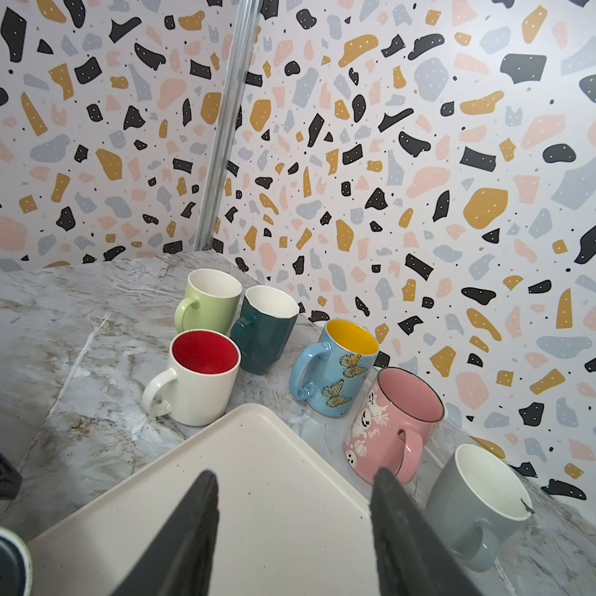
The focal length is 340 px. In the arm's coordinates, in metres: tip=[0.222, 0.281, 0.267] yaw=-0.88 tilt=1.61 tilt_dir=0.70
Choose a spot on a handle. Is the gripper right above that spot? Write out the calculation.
Handle: pixel (169, 375)
Spot straight below the gripper: below the image
Gap right in the image ≈ -0.087 m
Gap up in the image ≈ 0.239 m
Image right, in the arm's axes = (cos(yaw), sin(yaw)) = (cos(-0.88), sin(-0.88)) = (0.637, -0.771)
Image up, in the arm's axes = (-sin(yaw), cos(yaw)) = (0.771, 0.637)
Move = gap right · image right + gap up · image up = -0.087 · (0.637, -0.771) + 0.239 · (0.771, 0.637) = (0.129, 0.219) m
Target = tip + move = (0.222, 0.281) + (0.129, 0.219) = (0.351, 0.500) m
Length of the move = √(0.129² + 0.219²) = 0.254 m
Lined up (within 0.02 m)? 0.254 ≥ 0.02, so no
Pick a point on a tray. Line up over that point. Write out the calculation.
Tray: pixel (294, 532)
Spot straight below the gripper: below the image
Gap right in the image ≈ 0.081 m
Gap up in the image ≈ 0.151 m
Image right, in the arm's axes = (cos(yaw), sin(yaw)) = (cos(-0.88), sin(-0.88)) = (0.637, -0.771)
Image up, in the arm's axes = (-sin(yaw), cos(yaw)) = (0.771, 0.637)
Move = gap right · image right + gap up · image up = 0.081 · (0.637, -0.771) + 0.151 · (0.771, 0.637) = (0.168, 0.034) m
Target = tip + move = (0.222, 0.281) + (0.168, 0.034) = (0.390, 0.315) m
Length of the move = √(0.168² + 0.034²) = 0.171 m
Lined up before moving (within 0.02 m)? 0.171 ≥ 0.02, so no
